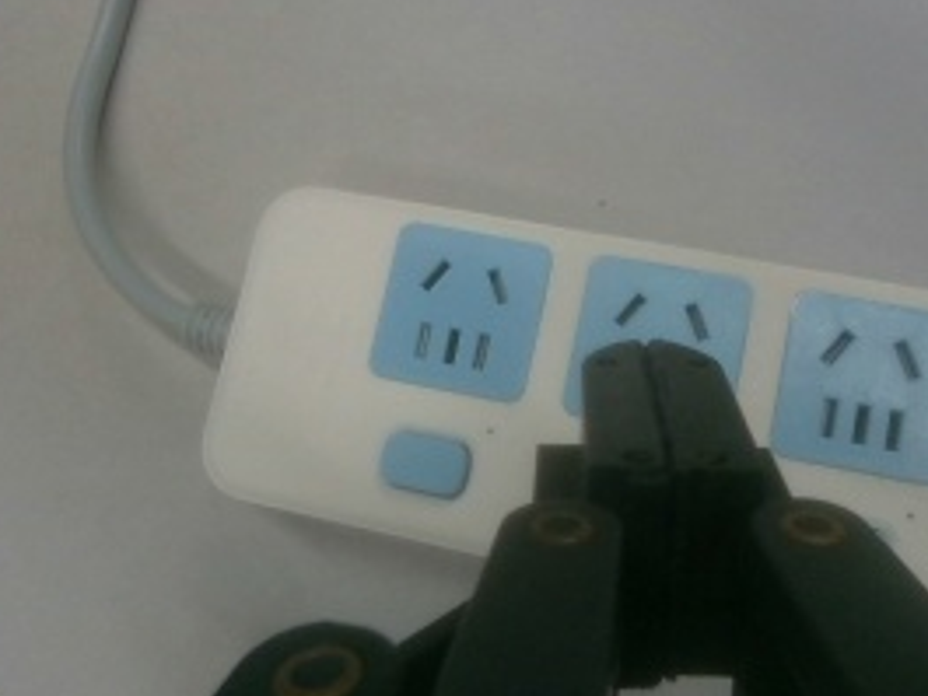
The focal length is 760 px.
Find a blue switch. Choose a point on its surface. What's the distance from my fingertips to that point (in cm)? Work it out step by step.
Where the fingertips would meet: pixel (636, 394), depth ≈ 11.2 cm
Blue switch: pixel (425, 459), depth ≈ 15.3 cm
Ahead = object depth - fingertip depth = 15.3 - 11.2 = 4.1 cm
Right of the fingertips ≈ -3.9 cm
Down from the fingertips ≈ 1.6 cm
Distance = sqrt(ahead^2 + right^2 + down^2) = sqrt(4.1^2 + (-3.9)^2 + 1.6^2) = 5.9 cm
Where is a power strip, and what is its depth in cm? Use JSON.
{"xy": [425, 313], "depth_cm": 16.0}
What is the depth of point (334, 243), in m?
0.164
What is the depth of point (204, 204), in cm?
20.1
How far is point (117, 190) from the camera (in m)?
0.203
